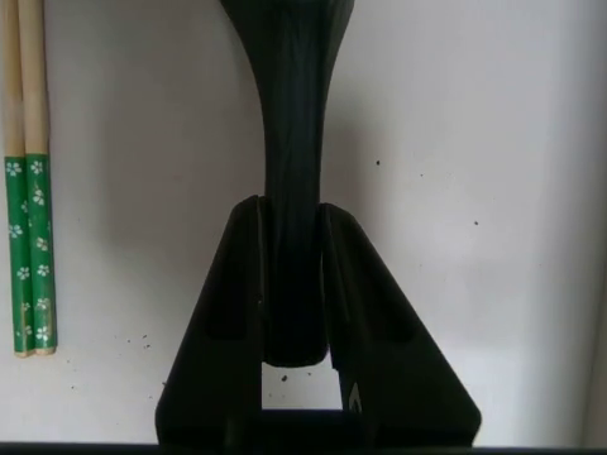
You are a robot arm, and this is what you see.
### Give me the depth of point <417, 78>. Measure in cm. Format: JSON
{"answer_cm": 14.7}

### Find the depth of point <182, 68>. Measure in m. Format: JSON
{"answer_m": 0.135}

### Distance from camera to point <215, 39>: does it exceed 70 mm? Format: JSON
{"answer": true}

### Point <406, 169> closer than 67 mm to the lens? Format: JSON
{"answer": false}

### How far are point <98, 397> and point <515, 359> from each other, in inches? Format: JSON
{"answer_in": 6.4}

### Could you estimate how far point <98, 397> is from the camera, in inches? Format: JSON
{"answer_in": 5.9}

